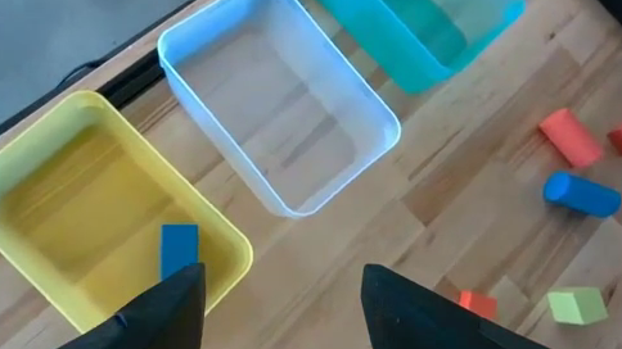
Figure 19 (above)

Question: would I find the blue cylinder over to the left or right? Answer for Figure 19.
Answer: Right

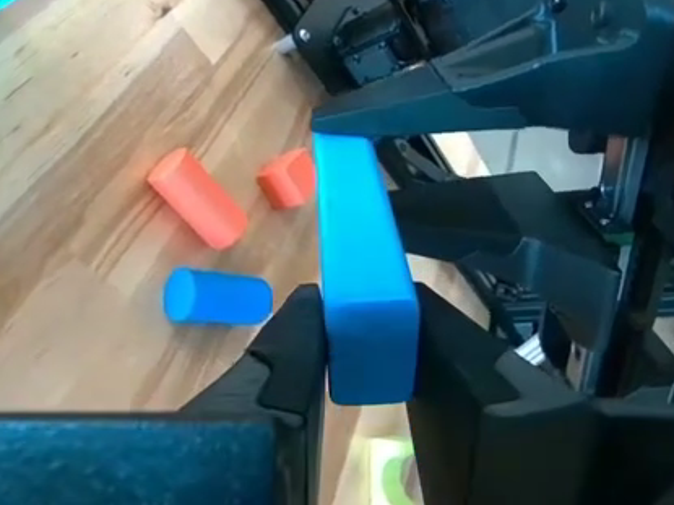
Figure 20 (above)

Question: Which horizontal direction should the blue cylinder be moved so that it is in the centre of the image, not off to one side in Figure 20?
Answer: Right

